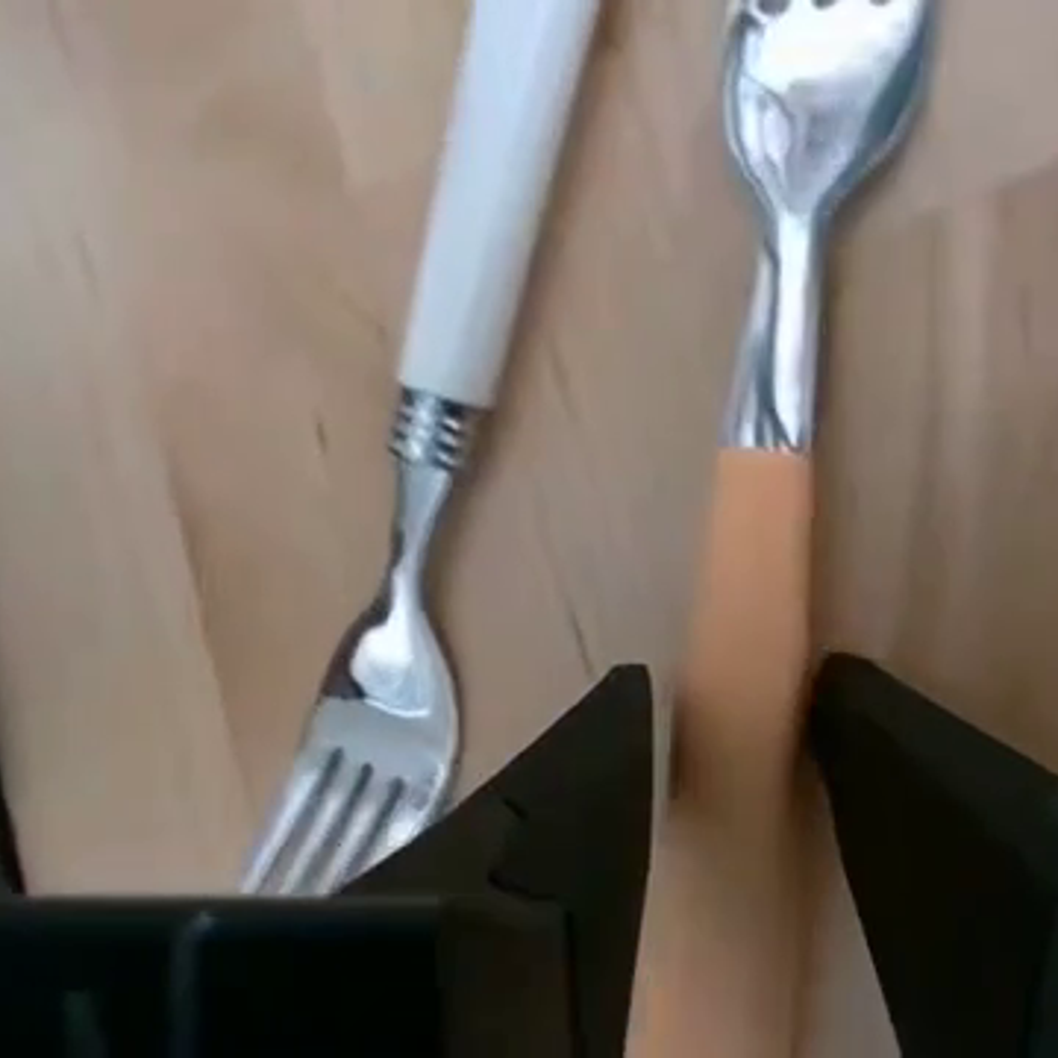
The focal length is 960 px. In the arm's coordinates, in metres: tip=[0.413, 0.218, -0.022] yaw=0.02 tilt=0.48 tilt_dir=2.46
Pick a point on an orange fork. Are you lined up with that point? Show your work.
Orange fork: at (742, 559)
Going straight down, the gripper lands at: (756, 694)
Error right in the picture ~ 0.005 m
Error up in the picture ~ 0.017 m
Picture right, in the arm's axes = (cos(yaw), sin(yaw)) = (cos(0.02), sin(0.02)) = (1.000, 0.020)
Picture up, in the arm's axes = (-sin(yaw), cos(yaw)) = (-0.020, 1.000)
Move = error right * picture right + error up * picture up = 0.005 * (1.000, 0.020) + 0.017 * (-0.020, 1.000) = (0.005, 0.017) m
Goal = tip + move = (0.413, 0.218) + (0.005, 0.017) = (0.418, 0.235) m
Distance to move = sqrt(0.005**2 + 0.017**2) = 0.018 m
Lined up (within 0.02 m)? 0.018 < 0.02, so yes
